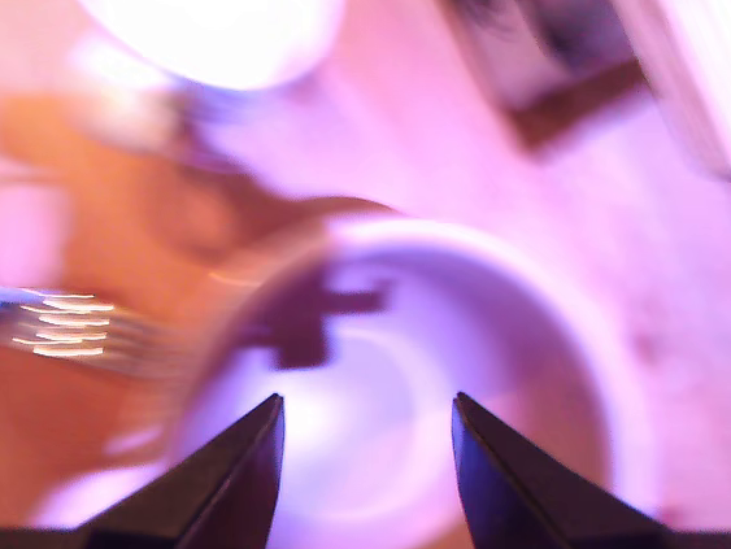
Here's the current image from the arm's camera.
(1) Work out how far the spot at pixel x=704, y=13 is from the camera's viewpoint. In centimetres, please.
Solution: 20.5cm
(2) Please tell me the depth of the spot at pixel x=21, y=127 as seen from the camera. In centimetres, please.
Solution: 26.8cm
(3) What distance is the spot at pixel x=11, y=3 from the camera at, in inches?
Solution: 10.6in
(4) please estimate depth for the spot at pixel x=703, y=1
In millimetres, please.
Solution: 205mm
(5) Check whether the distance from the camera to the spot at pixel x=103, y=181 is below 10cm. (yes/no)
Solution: No
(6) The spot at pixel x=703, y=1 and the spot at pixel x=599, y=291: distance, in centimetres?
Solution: 18.7cm
